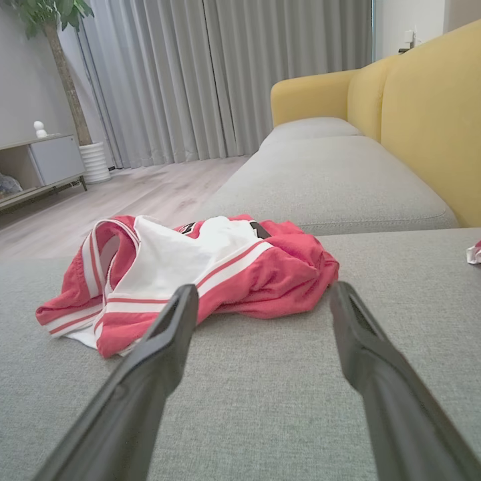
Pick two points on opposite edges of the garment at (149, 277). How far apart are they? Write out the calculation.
True size ≈ 24.5 cm
Edges: (48, 301), (316, 239)
Size in pixels = √((316 − 48)² + (301 − 239)²) = 275 px
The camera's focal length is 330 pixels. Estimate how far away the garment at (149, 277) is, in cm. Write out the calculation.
Depth = focal length × true size / size in pixels = 330 × 24.5 / 275 = 29.4 cm
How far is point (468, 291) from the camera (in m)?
0.286
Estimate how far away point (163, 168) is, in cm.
350.5
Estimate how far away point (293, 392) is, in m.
0.213
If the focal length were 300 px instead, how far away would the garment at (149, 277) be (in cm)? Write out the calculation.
Depth = focal length × true size / size in pixels = 300 × 24.5 / 275 = 26.7 cm
